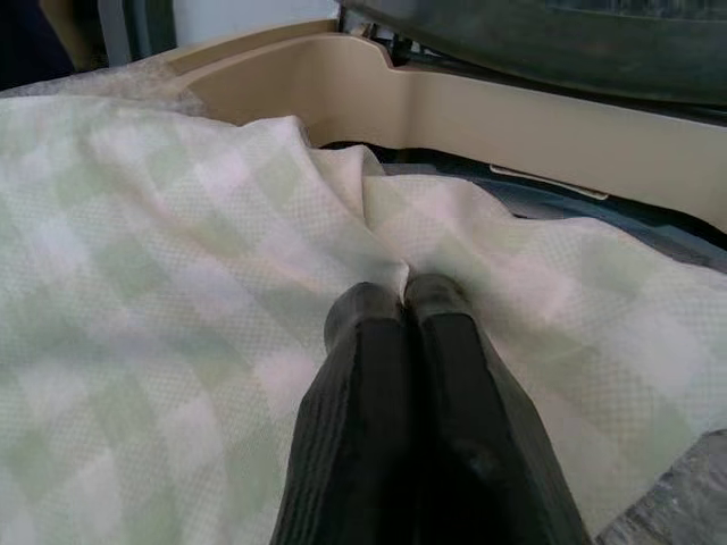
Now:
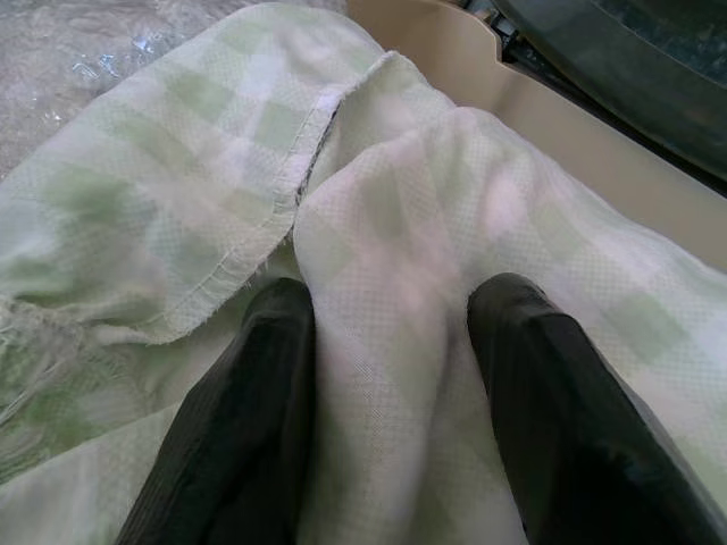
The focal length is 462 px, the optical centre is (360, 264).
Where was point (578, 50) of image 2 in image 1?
[460, 30]
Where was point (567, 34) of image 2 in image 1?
[443, 19]
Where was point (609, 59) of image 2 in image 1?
[492, 27]
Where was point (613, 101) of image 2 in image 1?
[513, 65]
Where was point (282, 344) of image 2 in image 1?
on the gripper
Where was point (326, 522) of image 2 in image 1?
out of view
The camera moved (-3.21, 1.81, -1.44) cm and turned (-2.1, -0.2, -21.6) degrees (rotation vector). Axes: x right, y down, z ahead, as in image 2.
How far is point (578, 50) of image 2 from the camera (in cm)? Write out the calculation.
In image 1: (460, 30)
Lens distortion: small
With the camera's turn undone = (460, 30) rotated by (2.1, 0.2, 21.6) degrees = (547, 63)
Parallax in x = 547 - 578 = -31 px
Pixels from centre = 547 - 360 = 187 px
Depth = (focal length * move right - pixels from centre * move ahead) / parallax = (462 * (-3.21) - 187 * (-1.44)) / (-31) = (-1483.02 - (-269.28)) / (-31) = -1213.74 / (-31) = 39.2 cm
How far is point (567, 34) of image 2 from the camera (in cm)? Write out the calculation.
In image 1: (443, 19)
Lens distortion: small
With the camera's turn undone = (443, 19) rotated by (2.1, 0.2, 21.6) degrees = (535, 46)
Parallax in x = 535 - 567 = -32 px
Pixels from centre = 535 - 360 = 175 px
Depth = (focal length * move right - pixels from centre * move ahead) / parallax = (462 * (-3.21) - 175 * (-1.44)) / (-32) = (-1483.02 - (-252)) / (-32) = -1231.02 / (-32) = 38.5 cm
